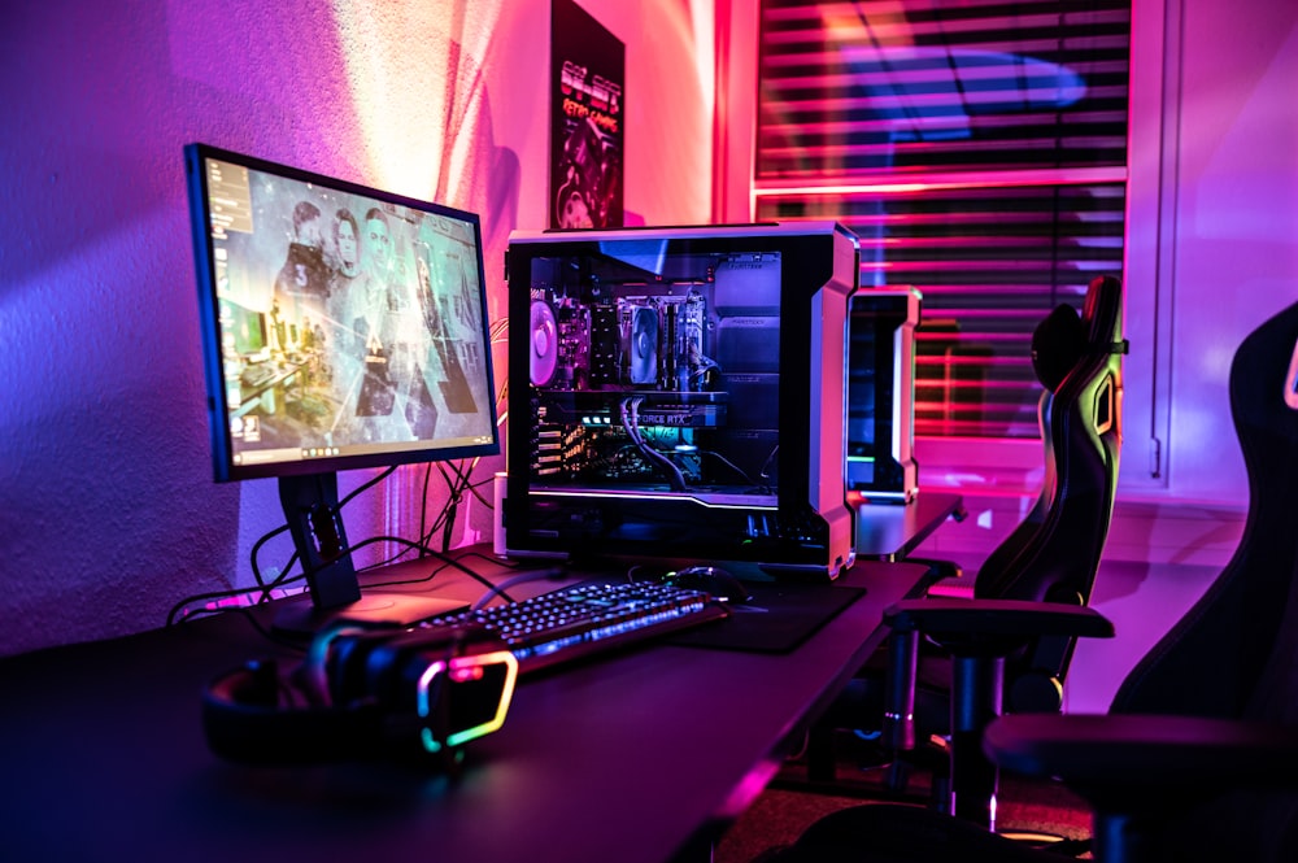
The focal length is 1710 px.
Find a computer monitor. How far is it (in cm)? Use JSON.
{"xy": [336, 351], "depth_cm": 202.3}
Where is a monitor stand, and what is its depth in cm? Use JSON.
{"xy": [336, 566], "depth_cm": 208.3}
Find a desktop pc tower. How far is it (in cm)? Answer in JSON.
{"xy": [682, 396], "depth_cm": 245.6}
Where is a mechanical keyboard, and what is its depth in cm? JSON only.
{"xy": [587, 620], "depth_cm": 189.0}
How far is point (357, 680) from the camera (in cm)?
152.6
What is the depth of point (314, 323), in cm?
198.8
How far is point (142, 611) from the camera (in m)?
2.06
